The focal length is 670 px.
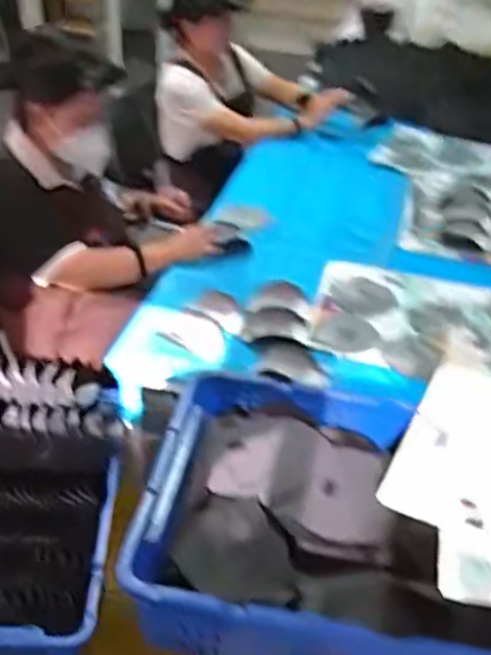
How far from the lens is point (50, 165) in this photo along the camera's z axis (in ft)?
5.39

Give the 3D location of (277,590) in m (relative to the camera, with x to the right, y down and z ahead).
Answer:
(0.041, 0.342, 0.826)

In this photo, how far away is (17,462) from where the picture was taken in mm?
1361

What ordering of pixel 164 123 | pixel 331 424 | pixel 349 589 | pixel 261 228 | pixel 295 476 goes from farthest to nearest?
pixel 164 123, pixel 261 228, pixel 331 424, pixel 295 476, pixel 349 589

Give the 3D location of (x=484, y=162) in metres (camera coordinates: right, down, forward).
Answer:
(0.834, -0.552, 2.495)

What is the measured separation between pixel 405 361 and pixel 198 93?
1411 mm

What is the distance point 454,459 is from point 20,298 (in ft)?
3.84

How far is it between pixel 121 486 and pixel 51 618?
0.32 meters

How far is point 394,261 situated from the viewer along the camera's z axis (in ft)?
6.03

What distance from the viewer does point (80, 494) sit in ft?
4.46

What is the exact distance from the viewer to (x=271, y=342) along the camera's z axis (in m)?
1.44

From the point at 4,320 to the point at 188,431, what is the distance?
0.94m

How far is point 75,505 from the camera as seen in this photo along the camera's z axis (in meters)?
1.34

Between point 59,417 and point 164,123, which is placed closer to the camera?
point 59,417

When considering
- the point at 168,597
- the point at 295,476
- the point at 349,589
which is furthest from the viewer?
the point at 295,476

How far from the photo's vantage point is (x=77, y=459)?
1.37 metres

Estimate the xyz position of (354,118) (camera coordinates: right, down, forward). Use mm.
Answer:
(385, -715, 2543)

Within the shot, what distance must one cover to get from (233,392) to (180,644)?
410 millimetres

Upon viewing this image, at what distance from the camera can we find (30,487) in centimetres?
136.5

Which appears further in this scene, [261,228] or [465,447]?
[261,228]

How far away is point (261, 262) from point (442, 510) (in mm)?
957

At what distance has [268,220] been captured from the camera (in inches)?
69.15
